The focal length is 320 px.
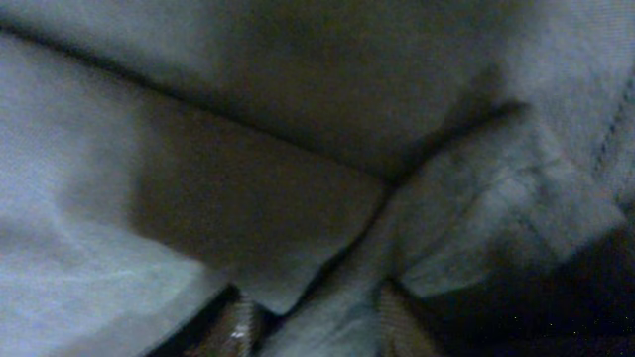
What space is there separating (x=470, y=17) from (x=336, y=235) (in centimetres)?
6.0

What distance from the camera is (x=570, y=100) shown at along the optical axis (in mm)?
75

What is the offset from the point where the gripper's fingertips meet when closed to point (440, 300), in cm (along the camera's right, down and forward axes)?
(3.8, 0.2, 0.1)

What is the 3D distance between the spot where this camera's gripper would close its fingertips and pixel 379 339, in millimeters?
28

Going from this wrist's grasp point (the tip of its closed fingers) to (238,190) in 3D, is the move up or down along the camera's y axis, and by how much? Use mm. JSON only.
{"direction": "up", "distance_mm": 31}

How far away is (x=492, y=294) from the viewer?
0.095 m

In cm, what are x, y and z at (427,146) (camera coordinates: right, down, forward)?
(2.9, -0.8, 8.2)

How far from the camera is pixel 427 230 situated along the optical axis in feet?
0.276

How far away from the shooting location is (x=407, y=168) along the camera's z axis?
0.085 m

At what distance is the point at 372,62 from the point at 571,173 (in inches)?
2.19

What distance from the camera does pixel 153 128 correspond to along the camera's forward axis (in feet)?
0.258

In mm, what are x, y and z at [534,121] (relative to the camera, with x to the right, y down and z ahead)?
(51, -13, 74)

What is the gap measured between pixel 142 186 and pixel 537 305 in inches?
4.60

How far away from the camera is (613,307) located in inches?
3.57

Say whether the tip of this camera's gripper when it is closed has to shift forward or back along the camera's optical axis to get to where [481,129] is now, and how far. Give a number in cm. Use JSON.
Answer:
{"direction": "back", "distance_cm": 1.7}

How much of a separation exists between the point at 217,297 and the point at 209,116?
4.4cm

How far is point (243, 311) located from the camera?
0.291ft

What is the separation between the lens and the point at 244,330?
0.294ft

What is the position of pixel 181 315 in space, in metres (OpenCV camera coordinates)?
(-0.045, 0.047, 0.108)

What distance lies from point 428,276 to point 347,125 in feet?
0.158

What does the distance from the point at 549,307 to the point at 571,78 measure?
67mm

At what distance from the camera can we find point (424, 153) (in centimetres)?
8.3
